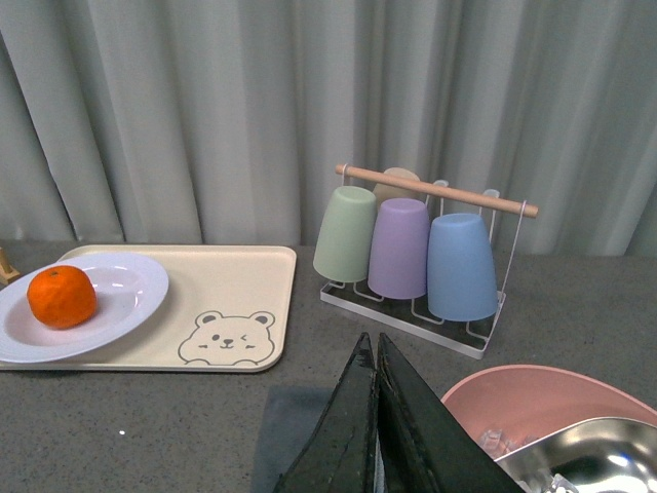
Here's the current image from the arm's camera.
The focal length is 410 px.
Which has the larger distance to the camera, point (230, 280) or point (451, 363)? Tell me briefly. For point (230, 280) versus point (451, 363), the deeper object is point (230, 280).
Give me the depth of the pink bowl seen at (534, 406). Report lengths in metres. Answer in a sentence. In this image, the depth of the pink bowl seen at (534, 406) is roughly 0.344 m.
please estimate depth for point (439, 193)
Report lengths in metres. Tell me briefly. The camera's distance to point (439, 193) comes out to 0.484 m.
